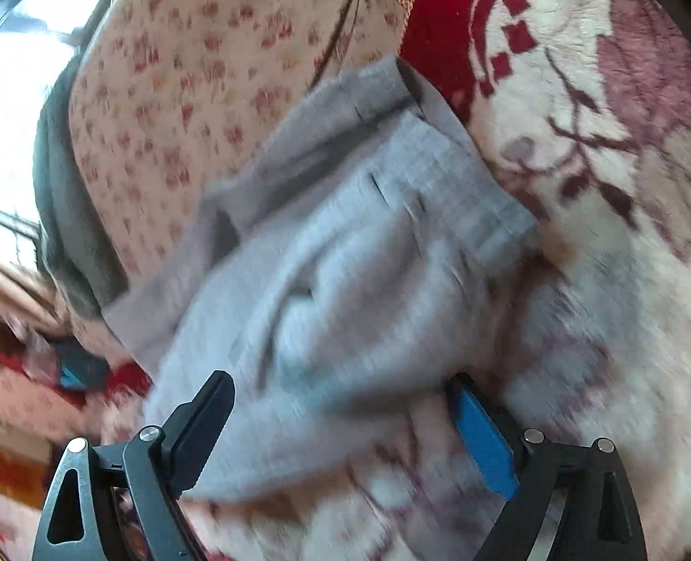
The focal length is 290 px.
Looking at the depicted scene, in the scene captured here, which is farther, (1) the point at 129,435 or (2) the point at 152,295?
(1) the point at 129,435

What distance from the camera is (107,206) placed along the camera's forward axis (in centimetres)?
40.4

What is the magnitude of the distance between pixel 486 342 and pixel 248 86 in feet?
1.247

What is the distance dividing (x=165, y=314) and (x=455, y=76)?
0.464m

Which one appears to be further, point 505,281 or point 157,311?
point 157,311

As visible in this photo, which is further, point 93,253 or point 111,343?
point 111,343

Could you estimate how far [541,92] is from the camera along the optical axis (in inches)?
4.82

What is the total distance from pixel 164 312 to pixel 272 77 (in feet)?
1.180

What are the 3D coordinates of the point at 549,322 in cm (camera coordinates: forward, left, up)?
(10.4, -9.1, -1.7)

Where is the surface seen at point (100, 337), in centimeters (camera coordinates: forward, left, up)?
(65.3, 77.3, -17.2)

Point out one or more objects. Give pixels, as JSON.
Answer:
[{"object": "pants", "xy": [372, 271]}]

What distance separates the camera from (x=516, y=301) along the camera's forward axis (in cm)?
11.8

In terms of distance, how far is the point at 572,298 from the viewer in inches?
3.88

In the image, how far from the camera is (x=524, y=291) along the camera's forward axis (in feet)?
0.383

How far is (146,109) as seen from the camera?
0.310 m

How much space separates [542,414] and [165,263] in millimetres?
440

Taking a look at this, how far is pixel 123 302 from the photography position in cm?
35.8

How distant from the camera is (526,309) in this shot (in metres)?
0.113
